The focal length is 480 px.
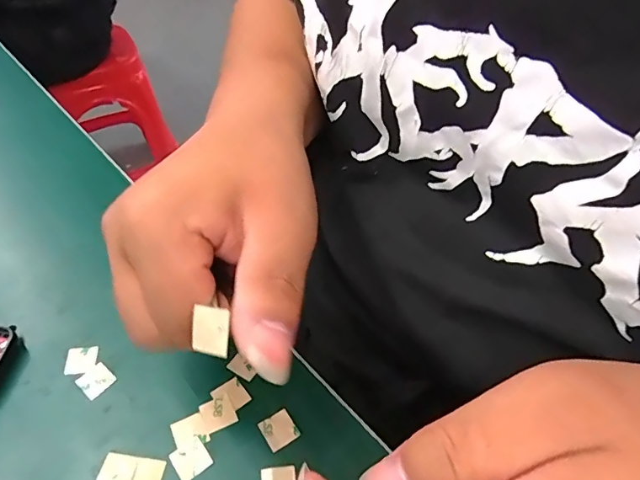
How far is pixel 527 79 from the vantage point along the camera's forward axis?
193 mm

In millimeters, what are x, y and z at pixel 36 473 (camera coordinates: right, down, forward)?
(-129, 106, 208)

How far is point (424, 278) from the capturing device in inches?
10.35

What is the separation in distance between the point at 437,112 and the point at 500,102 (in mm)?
33

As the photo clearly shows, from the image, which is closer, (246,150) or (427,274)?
(246,150)

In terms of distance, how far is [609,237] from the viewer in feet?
0.65

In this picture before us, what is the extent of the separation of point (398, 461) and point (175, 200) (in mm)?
115

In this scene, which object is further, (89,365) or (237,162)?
(89,365)

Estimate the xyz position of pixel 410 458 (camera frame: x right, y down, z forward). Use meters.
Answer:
(0.028, 0.067, 0.150)

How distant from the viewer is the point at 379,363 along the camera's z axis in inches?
13.09

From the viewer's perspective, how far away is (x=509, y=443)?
0.14 meters

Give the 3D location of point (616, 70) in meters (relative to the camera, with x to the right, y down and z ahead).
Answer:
(0.100, -0.057, 0.168)

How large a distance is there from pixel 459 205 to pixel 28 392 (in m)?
0.24

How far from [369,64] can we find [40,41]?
1.04 metres

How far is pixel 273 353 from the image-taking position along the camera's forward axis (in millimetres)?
147

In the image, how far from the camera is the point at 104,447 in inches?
8.51

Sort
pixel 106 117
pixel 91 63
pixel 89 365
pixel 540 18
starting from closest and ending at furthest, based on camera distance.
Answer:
pixel 540 18
pixel 89 365
pixel 91 63
pixel 106 117

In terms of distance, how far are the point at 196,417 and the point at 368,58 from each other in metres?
0.20

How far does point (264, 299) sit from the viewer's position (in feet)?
0.51

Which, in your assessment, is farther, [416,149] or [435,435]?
[416,149]

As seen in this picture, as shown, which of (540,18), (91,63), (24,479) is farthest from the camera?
(91,63)

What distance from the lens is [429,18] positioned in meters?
0.21
